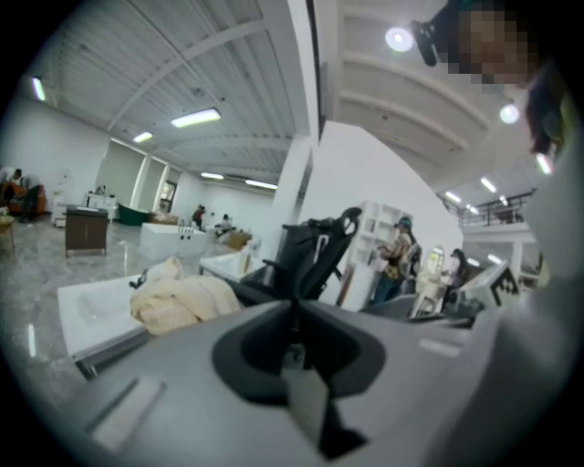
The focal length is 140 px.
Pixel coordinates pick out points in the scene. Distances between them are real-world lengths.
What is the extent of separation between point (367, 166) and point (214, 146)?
11.155ft

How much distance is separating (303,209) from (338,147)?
1.577 metres

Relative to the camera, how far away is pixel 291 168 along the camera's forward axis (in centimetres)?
178.0

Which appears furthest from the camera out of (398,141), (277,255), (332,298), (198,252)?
(398,141)

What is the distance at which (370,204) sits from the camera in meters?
2.248

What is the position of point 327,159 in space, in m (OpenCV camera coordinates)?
(0.710, -1.542, 2.607)

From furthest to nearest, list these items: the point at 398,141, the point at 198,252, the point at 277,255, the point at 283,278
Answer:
the point at 398,141
the point at 198,252
the point at 277,255
the point at 283,278

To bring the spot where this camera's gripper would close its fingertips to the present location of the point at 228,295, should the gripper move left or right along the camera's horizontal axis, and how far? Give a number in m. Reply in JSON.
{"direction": "left", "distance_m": 0.166}

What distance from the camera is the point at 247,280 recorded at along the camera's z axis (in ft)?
3.680

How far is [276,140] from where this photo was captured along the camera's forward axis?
2322mm

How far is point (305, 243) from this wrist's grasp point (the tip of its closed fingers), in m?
1.131

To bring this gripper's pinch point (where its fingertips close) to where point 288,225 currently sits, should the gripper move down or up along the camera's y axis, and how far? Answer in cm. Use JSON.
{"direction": "up", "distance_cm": 12.6}

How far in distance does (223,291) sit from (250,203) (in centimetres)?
549.4

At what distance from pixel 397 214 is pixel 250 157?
3.766m

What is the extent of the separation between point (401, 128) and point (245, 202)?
682.2 centimetres

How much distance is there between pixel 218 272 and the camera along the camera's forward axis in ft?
3.509

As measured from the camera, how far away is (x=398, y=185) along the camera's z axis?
7.834 feet

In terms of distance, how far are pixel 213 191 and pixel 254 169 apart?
8.240ft

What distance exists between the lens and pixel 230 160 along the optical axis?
380.1 centimetres

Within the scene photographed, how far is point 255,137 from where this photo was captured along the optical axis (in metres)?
2.397

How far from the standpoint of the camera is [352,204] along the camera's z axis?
2.499m

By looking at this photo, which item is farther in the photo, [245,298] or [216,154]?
[216,154]

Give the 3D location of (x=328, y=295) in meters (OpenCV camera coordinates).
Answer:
(0.376, 0.674, 1.374)

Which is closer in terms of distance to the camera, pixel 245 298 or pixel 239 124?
pixel 245 298

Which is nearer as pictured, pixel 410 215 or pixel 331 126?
pixel 410 215

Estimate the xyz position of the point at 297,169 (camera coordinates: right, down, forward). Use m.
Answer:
(0.056, -0.879, 1.777)

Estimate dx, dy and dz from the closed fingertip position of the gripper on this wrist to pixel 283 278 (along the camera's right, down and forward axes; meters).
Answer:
(-0.088, 0.329, 1.011)
